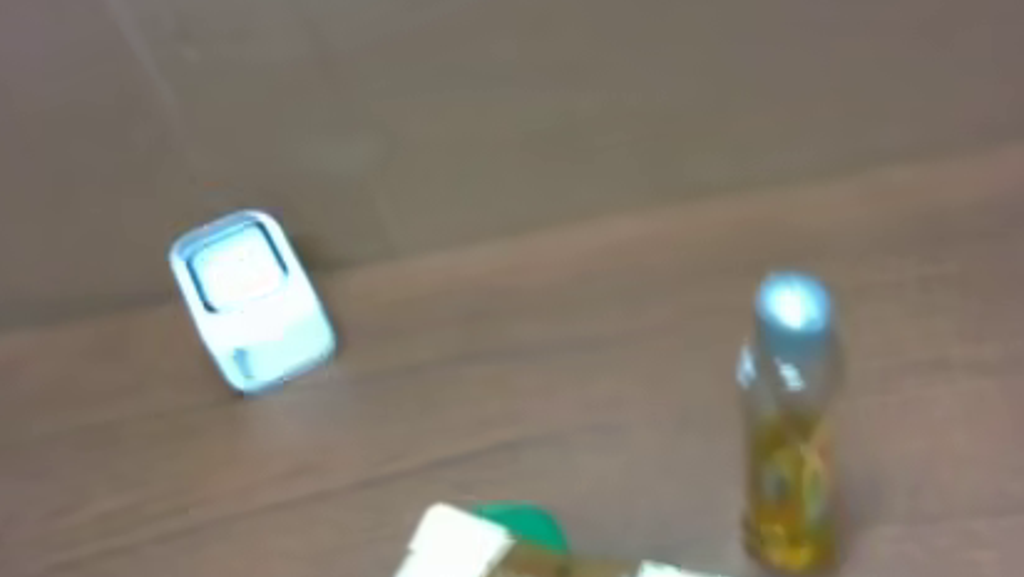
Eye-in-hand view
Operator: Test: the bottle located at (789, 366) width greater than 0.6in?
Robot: yes
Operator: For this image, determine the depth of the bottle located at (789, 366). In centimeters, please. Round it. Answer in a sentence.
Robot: From where the picture was taken, the bottle located at (789, 366) is about 35cm away.
